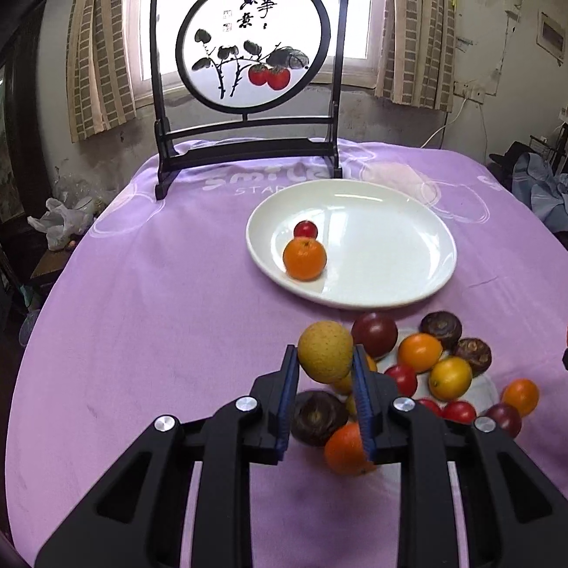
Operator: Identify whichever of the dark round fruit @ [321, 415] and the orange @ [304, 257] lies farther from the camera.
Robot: the orange
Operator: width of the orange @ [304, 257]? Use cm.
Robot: 4.4 cm
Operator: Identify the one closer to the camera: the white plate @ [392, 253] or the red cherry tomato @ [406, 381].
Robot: the red cherry tomato
